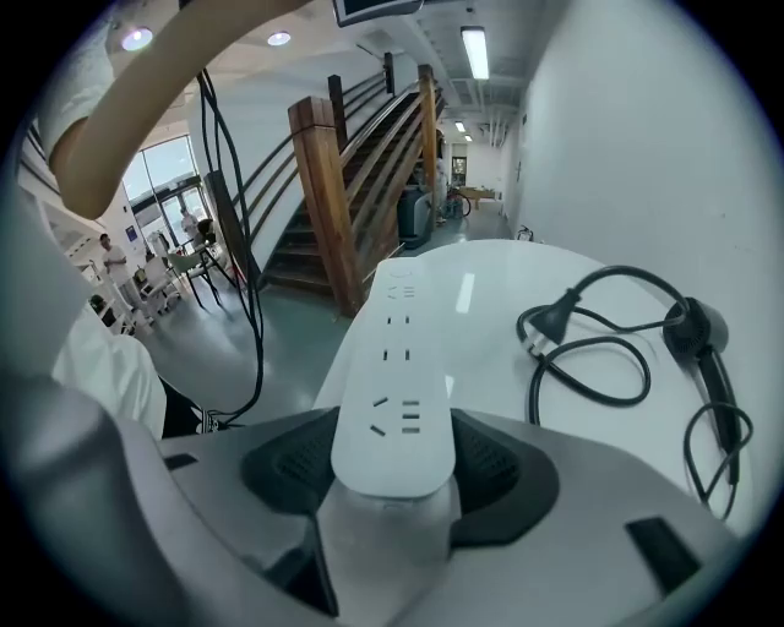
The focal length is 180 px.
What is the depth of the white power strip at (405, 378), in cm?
10.1
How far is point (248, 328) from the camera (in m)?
1.37
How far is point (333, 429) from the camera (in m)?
0.08
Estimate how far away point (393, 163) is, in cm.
132.2
